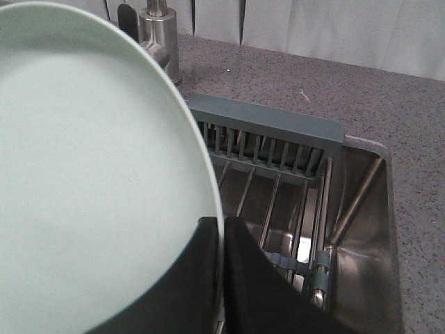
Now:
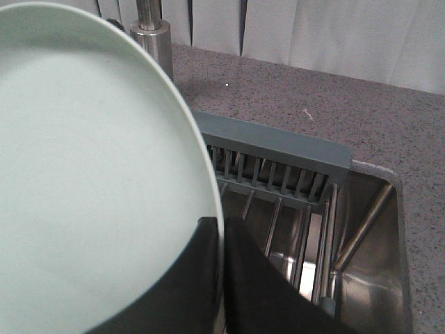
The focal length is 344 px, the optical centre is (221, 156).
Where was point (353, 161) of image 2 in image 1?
[346, 136]
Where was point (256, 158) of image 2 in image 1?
[256, 137]
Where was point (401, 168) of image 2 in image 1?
[390, 142]
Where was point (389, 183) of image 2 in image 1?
[379, 156]
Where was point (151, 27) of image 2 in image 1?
[158, 13]
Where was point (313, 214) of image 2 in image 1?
[309, 189]
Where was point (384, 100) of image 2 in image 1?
[375, 83]
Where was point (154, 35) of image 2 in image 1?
[162, 21]
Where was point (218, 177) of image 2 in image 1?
[221, 157]
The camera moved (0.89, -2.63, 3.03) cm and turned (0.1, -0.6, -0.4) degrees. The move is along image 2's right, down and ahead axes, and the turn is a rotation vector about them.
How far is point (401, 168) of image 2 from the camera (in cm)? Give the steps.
Same point in image 1: (390, 142)
Lens distortion: small
Corrected for the turn = (390, 142) rotated by (-0.1, 0.6, 0.4) degrees = (395, 144)
Shift in y = 144 - 168 = -24 px
Pixels from centre = 144 - 156 = -12 px
Depth = (focal length * move down - pixels from centre * move ahead) / shift = (344 * (-2.63) - (-12) * 3.03) / (-24) = (-904.72 - (-36.36)) / (-24) = -868.36 / (-24) = 36.2 cm
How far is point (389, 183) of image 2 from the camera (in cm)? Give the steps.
Same point in image 1: (379, 156)
Lens distortion: small
Corrected for the turn = (379, 156) rotated by (-0.1, 0.6, 0.4) degrees = (383, 158)
Shift in y = 158 - 183 = -25 px
Pixels from centre = 158 - 156 = 2 px
Depth = (focal length * move down - pixels from centre * move ahead) / shift = (344 * (-2.63) - 2 * 3.03) / (-25) = (-904.72 - 6.06) / (-25) = -910.78 / (-25) = 36.4 cm
